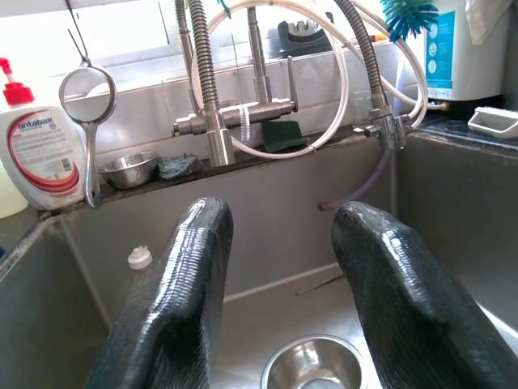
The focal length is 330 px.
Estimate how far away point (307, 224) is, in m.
0.556
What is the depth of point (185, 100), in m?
0.497
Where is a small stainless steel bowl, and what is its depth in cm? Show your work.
Location: (128, 172)
Edges: (102, 177), (157, 165)
Span in the image = sqrt((157 - 102)**2 + (177 - 165)**2) = 56 px
Actual span ~ 7.6 cm
Depth = focal length * actual span / span in the image = 330 * 7.6 / 56 = 44.8 cm
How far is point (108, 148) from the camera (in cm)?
48.8
